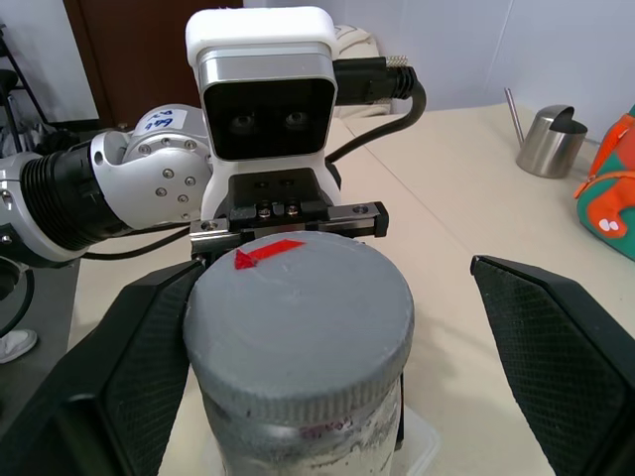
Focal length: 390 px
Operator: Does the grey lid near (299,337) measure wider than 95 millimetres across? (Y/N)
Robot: N
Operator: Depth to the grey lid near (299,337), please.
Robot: around 73 millimetres
